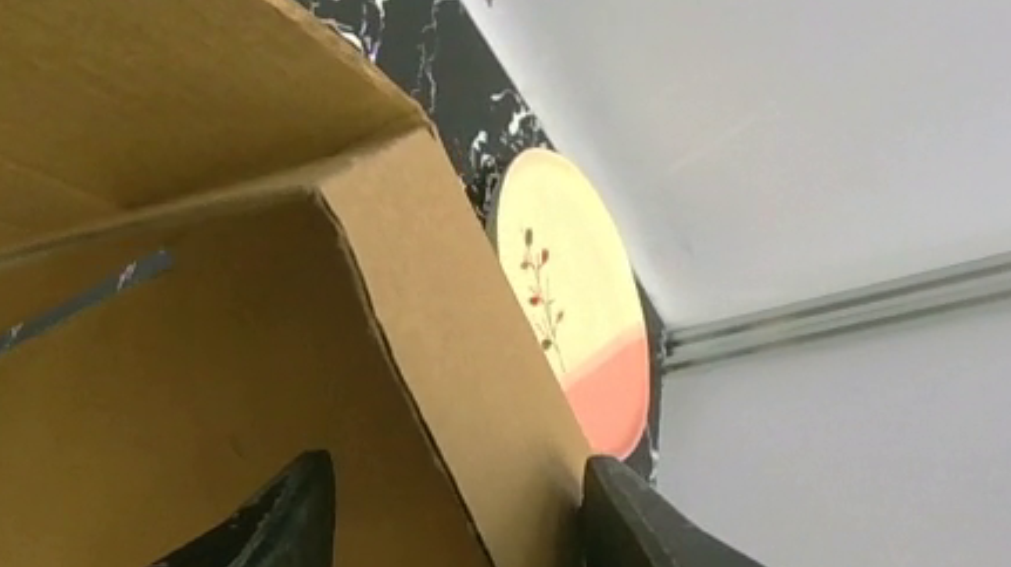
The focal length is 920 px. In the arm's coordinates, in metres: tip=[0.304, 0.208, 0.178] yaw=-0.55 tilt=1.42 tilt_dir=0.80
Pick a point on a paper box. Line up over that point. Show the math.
Paper box: pixel (130, 415)
Going straight down, the gripper lands at: (455, 474)
Error right in the image ≈ -0.011 m
Error up in the image ≈ 0.025 m
Image right, in the arm's axes = (cos(yaw), sin(yaw)) = (cos(-0.55), sin(-0.55)) = (0.853, -0.523)
Image up, in the arm's axes = (-sin(yaw), cos(yaw)) = (0.523, 0.853)
Move = error right * image right + error up * image up = -0.011 * (0.853, -0.523) + 0.025 * (0.523, 0.853) = (0.004, 0.027) m
Target = tip + move = (0.304, 0.208) + (0.004, 0.027) = (0.308, 0.235) m
Length of the move = sqrt(0.004^2 + 0.027^2) = 0.027 m
Already lined up (within 0.02 m)? 0.027 >= 0.02, so no
